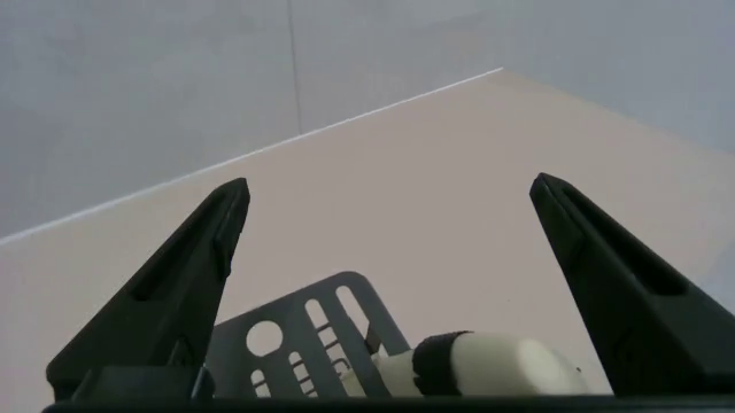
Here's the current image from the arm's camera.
In this image, the depth of the perforated top plate at (x=301, y=333) is roughly 18cm.
In this image, the depth of point (x=430, y=212) is roughly 59cm.
Checking point (x=231, y=145) against point (x=54, y=269), the one with less depth is point (x=54, y=269).
